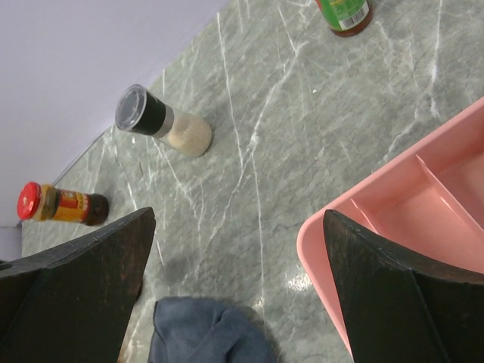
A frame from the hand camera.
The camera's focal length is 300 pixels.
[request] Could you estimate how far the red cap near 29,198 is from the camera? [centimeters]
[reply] around 49.0 cm
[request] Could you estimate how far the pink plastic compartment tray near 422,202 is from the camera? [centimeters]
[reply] around 28.1 cm
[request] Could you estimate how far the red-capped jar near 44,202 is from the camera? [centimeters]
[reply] around 49.2 cm
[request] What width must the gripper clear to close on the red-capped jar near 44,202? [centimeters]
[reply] around 5.4 cm
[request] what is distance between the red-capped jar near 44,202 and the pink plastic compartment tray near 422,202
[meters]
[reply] around 0.548 m
